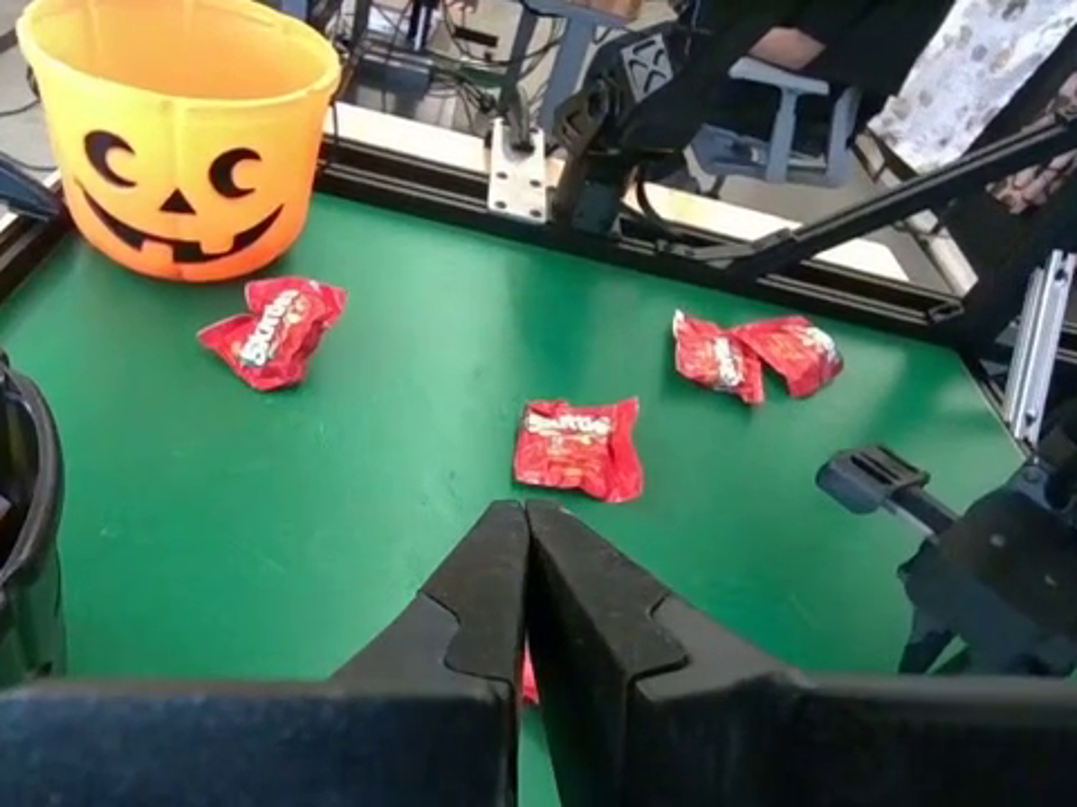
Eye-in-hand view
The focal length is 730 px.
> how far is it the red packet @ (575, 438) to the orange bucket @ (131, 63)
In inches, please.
14.9 in.
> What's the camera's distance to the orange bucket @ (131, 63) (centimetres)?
47.6 cm.
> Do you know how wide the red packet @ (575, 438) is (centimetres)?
7.1 cm.
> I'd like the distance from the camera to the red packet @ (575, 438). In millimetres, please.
434 mm.
